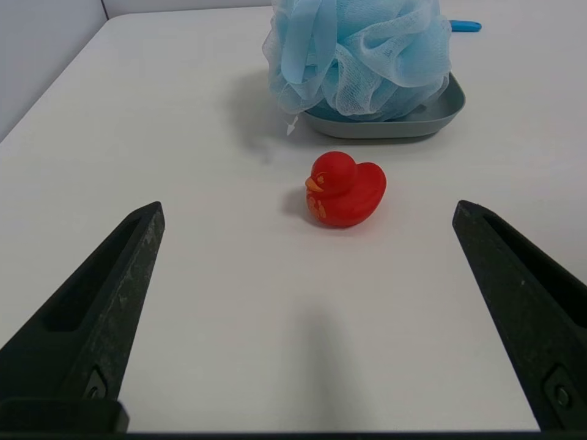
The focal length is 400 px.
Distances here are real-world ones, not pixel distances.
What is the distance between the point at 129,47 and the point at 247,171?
297 mm

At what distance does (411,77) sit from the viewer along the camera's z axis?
9.87 inches

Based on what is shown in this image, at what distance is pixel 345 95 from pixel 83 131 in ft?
0.755

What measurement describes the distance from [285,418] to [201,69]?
0.360 metres

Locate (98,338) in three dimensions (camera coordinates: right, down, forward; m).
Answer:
(-0.038, 0.023, 0.074)

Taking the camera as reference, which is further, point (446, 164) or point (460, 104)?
point (460, 104)

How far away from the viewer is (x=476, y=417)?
165 mm

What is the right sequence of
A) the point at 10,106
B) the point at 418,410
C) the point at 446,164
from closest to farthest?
the point at 418,410, the point at 446,164, the point at 10,106

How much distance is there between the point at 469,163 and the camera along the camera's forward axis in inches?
11.34

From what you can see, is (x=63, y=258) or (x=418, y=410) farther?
(x=63, y=258)

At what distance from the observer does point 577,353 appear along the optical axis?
0.242 ft

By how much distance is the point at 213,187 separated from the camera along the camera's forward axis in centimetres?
27.4

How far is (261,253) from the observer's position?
23.0cm

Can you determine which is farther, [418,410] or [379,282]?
[379,282]

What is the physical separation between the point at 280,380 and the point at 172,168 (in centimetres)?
18.1

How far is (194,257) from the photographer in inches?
9.02

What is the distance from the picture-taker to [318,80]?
244mm

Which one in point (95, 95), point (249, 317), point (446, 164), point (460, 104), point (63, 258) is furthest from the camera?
point (95, 95)

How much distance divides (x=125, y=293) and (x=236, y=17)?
1.739 ft

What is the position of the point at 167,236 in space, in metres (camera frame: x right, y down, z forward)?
(-0.078, 0.010, 0.242)

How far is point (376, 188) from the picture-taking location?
23.9 centimetres

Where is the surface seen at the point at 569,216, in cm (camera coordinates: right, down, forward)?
(16.9, -0.2, 24.8)

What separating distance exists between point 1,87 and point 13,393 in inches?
14.85
